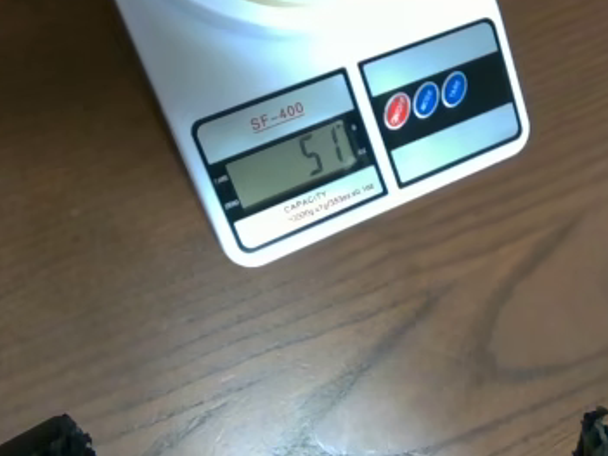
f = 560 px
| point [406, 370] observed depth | 0.258 m |
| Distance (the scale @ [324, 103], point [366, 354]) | 0.112 m |
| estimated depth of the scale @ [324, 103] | 0.232 m |
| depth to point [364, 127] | 0.236 m |
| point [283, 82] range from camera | 0.227 m |
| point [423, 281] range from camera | 0.261 m |
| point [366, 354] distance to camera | 0.254 m |
